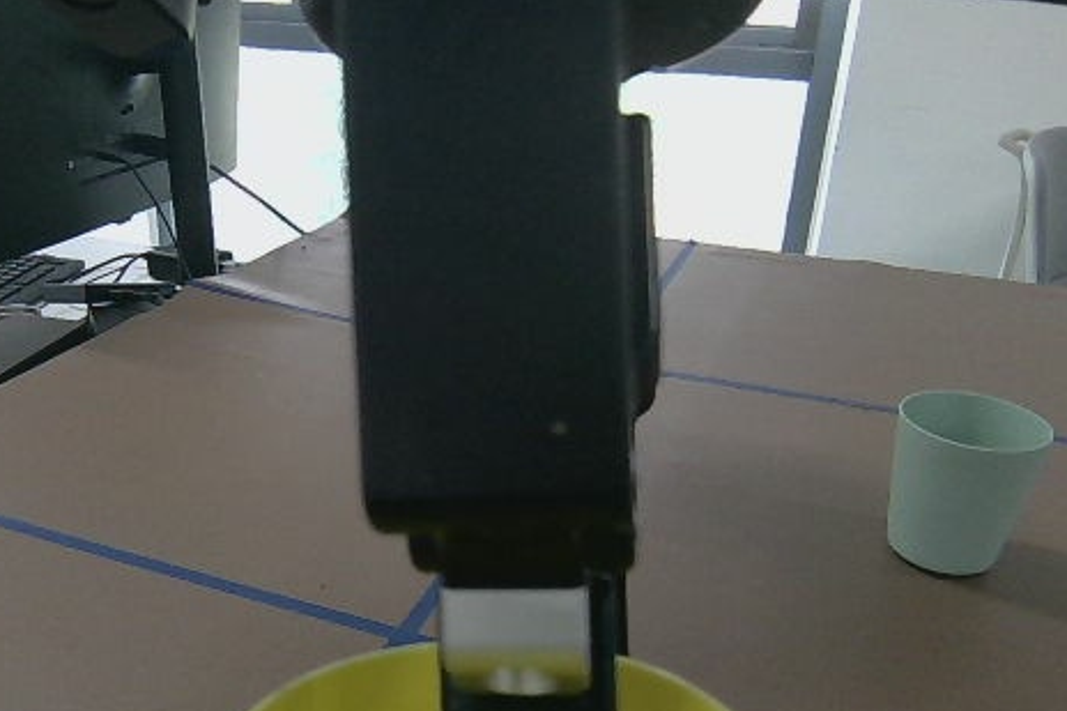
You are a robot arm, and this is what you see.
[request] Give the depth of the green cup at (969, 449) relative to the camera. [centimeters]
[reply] It's 55.4 cm away.
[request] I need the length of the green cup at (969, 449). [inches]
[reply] That's around 4.0 in.
